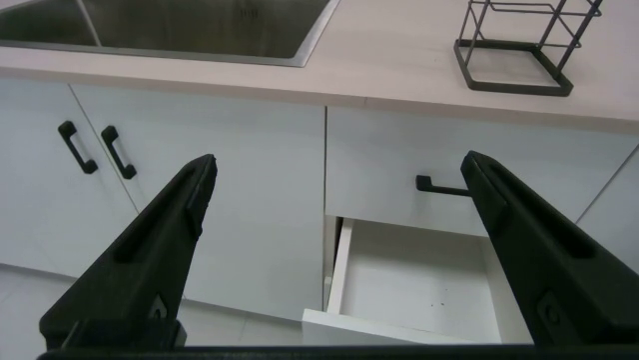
When you look at this photo, can you tell me which of the two, the spot at pixel x=568, y=83 or the spot at pixel x=615, y=331, is positioned farther away from the camera that took it? Reply in plain English.
Answer: Between the spot at pixel x=615, y=331 and the spot at pixel x=568, y=83, the one that lies farther from the camera is the spot at pixel x=568, y=83.
How far does the camera sit from the spot at pixel x=142, y=33 (centimeters)? Reply in plain English.
Answer: The spot at pixel x=142, y=33 lies at roughly 83.4 cm from the camera.
Which is nearer to the camera, would you say: the spot at pixel x=555, y=178 or the spot at pixel x=75, y=116? Reply in plain English.
Answer: Of the spot at pixel x=555, y=178 and the spot at pixel x=75, y=116, the one in front from the camera's view is the spot at pixel x=555, y=178.
I need to know: is the spot at pixel x=167, y=138 nearer the camera than the spot at pixel x=516, y=74 is?
Answer: No
Please estimate how far the spot at pixel x=568, y=83 lies from the spot at pixel x=75, y=116. Measure in centimeters. Reply in plain English.
Answer: The spot at pixel x=568, y=83 and the spot at pixel x=75, y=116 are 68.4 cm apart.
